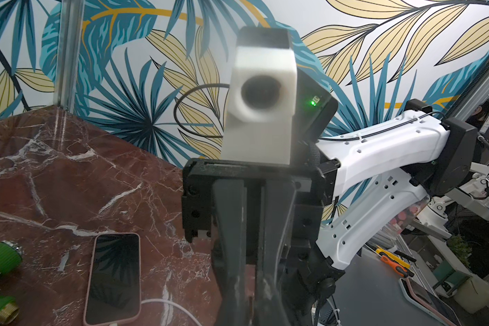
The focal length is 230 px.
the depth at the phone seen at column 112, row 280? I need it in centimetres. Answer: Maybe 38.0 centimetres.
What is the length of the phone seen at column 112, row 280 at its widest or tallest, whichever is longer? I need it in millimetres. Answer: It comes to about 145 millimetres.
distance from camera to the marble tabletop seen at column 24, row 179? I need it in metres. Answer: That's 0.455 metres.
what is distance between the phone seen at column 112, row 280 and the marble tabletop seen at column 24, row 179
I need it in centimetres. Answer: Approximately 27.0 centimetres.
